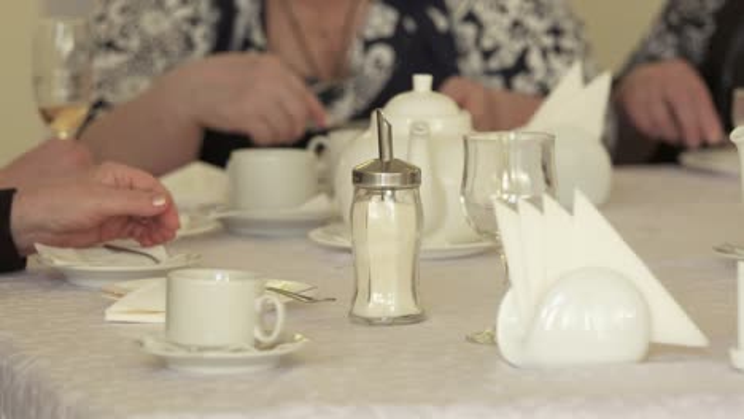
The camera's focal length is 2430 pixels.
How far does the camera sit from the folded paper napkin at 574,251? Measure in metres.
about 1.81 m

i need the depth for the white porcelain teapot at 423,149
Measure in metres.
about 2.28 m

How far away does the wine glass at 503,183 sit from the point where this was shot? Measure in metres.
about 1.94 m

Check: the glass sugar shaker at 387,237 nearer than 1 m to camera? (Y/N)
N

Going by depth from the camera, is the white saucer at 428,249 the nearer one relative to the glass of white wine at 62,73? (Y/N)
Y

Range to pixel 172,15? Measure in metres.
about 3.40 m

How far would I have to move to get from the white porcelain teapot at 423,149 to the glass of white wine at 62,73 in a straight line? Measure in metres.
about 0.54 m

Need depth of pixel 118,229 from the camera. Measure in metres.
about 2.22 m

